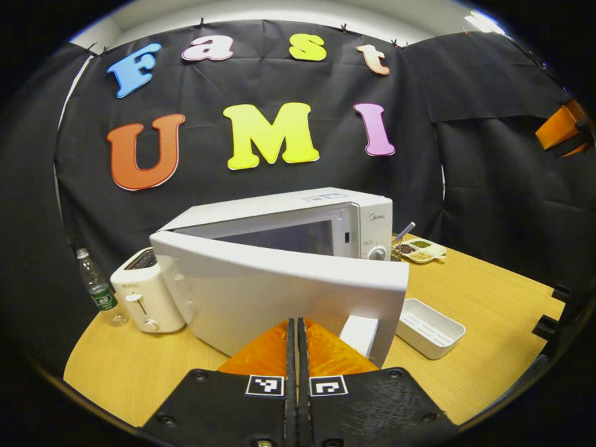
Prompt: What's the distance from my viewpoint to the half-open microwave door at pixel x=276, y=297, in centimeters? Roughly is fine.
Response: 15 centimeters.

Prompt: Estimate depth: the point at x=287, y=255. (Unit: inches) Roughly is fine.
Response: 6 inches.

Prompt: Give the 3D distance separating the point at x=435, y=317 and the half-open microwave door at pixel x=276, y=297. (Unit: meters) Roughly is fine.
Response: 0.30 meters.

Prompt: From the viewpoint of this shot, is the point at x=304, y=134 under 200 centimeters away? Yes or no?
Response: Yes.

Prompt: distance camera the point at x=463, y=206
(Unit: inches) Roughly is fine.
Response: 32 inches.

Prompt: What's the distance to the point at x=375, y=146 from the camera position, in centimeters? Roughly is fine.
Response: 84 centimeters.

